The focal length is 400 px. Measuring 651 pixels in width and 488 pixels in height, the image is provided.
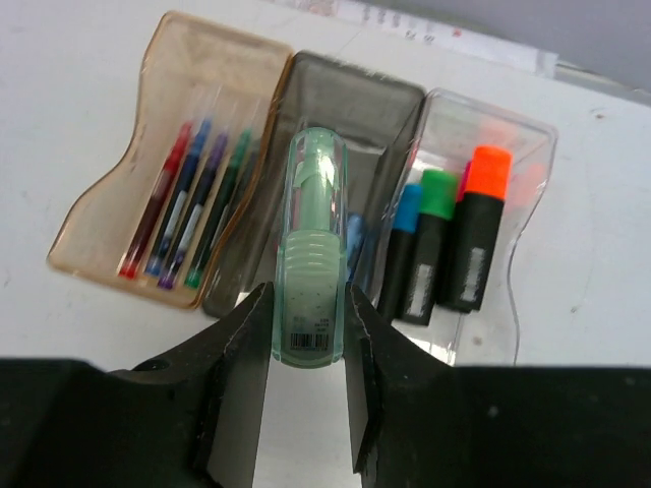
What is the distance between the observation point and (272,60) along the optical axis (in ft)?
0.775

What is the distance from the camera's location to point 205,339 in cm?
9.2

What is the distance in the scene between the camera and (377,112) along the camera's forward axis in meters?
0.261

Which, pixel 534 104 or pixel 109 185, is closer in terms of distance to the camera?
pixel 109 185

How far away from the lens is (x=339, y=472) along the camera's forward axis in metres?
0.244

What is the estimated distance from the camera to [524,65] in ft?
1.081

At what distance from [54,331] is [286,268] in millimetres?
196

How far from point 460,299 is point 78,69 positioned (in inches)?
12.32

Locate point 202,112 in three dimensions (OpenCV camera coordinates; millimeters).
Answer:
(-87, -98, 282)

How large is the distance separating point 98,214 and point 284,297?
142 millimetres

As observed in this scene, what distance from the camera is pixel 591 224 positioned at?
0.957ft

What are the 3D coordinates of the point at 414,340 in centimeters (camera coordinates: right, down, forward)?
(5.9, 6.0, 26.4)

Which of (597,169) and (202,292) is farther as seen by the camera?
(597,169)

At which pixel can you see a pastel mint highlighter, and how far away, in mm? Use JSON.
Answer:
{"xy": [312, 254], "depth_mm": 139}

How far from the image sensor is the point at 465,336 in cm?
26.7

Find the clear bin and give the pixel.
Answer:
(529,153)

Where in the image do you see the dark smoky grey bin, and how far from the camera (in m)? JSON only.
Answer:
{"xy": [351, 112], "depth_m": 0.270}

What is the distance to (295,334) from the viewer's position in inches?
5.44

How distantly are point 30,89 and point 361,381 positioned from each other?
333 mm

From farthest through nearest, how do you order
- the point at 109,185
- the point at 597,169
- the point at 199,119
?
1. the point at 597,169
2. the point at 199,119
3. the point at 109,185

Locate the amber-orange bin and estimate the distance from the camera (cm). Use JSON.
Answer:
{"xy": [122, 193], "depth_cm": 23.7}
